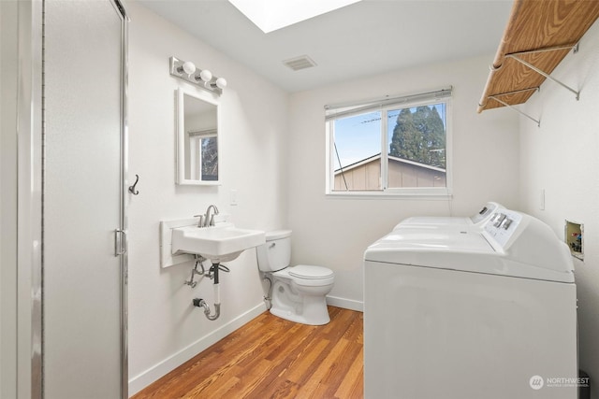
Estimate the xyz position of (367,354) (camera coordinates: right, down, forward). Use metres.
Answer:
(0.28, 0.64, 1.15)

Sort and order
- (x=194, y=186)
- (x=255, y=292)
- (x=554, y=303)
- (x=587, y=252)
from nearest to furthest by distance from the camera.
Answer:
(x=554, y=303) < (x=587, y=252) < (x=194, y=186) < (x=255, y=292)

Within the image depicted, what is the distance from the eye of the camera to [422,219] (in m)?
2.18

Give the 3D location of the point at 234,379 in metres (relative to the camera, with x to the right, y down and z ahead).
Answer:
(-0.40, 1.12, 1.73)

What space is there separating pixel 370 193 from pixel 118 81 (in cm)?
217

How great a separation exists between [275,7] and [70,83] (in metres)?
1.57

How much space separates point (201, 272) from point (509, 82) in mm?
2268

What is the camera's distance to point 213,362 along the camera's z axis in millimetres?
1917

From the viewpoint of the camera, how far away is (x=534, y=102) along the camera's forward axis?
1756 millimetres

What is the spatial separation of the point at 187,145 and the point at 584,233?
2.18 m

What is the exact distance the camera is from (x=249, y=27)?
191cm

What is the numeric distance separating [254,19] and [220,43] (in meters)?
0.40

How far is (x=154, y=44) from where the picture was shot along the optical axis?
5.74 feet

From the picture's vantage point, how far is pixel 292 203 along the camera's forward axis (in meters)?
3.14

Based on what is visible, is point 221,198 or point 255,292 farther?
point 255,292

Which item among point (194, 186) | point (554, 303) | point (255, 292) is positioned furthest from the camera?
point (255, 292)

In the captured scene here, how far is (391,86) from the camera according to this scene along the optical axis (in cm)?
262

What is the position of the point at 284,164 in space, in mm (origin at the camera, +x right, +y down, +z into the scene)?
(-161, -384, 3086)

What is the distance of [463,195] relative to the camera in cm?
236

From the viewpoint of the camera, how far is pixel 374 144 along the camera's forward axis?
112 inches

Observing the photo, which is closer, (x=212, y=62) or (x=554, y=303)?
(x=554, y=303)

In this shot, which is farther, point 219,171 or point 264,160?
point 264,160

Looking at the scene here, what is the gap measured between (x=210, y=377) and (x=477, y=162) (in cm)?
257
